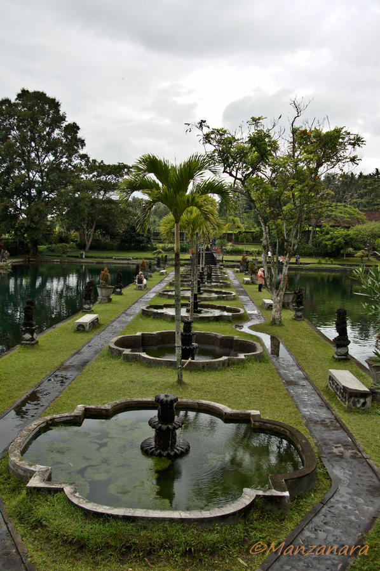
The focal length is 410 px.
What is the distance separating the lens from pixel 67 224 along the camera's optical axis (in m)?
47.7

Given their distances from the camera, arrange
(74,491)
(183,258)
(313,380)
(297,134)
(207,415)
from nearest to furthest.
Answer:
1. (74,491)
2. (207,415)
3. (313,380)
4. (297,134)
5. (183,258)

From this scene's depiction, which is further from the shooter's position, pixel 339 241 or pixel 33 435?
pixel 339 241

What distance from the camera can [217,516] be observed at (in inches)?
170

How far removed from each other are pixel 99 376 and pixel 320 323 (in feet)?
38.3

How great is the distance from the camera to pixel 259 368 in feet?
33.0

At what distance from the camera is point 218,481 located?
5301 millimetres

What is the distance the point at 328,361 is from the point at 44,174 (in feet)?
137

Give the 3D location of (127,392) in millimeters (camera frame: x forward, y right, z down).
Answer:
(8133, -1250, 2145)

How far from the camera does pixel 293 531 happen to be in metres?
4.36

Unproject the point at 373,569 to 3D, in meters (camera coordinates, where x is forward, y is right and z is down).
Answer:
(3.86, 1.74, 2.69)

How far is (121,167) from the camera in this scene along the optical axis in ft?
165

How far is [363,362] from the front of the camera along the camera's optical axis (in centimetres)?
1191

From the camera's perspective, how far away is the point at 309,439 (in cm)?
641

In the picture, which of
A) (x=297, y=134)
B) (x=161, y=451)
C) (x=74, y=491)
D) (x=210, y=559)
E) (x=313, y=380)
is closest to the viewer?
(x=210, y=559)

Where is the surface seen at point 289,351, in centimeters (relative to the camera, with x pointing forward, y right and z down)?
(1194, 292, 194)

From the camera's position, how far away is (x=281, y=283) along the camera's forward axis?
580 inches

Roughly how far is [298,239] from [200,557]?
12.1 meters

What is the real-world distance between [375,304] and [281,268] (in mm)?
39070

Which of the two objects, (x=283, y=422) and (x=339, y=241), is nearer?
(x=283, y=422)

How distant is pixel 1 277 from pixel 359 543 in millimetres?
31419

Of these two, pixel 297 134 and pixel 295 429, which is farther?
pixel 297 134

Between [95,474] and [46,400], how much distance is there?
109 inches
